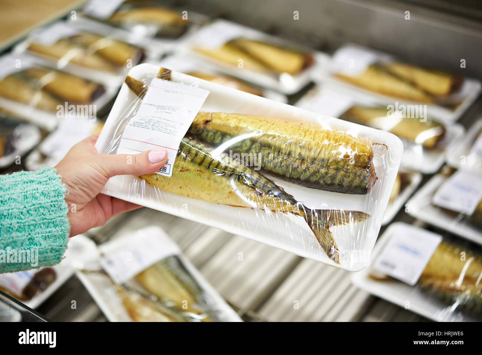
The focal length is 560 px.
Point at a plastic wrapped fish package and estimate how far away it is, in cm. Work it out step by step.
Position in the image: (252, 165)
Endpoints: (108, 117), (382, 209)
Size in pixels = √((382 − 108)² + (209 − 117)²) = 289 px
Real size ≈ 28.5 cm
Distance = focal length × real size ÷ size in pixels = 560 × 28.5 ÷ 289 = 55.2 cm
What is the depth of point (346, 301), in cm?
66.1
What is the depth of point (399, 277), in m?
0.657
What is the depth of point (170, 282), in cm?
66.6
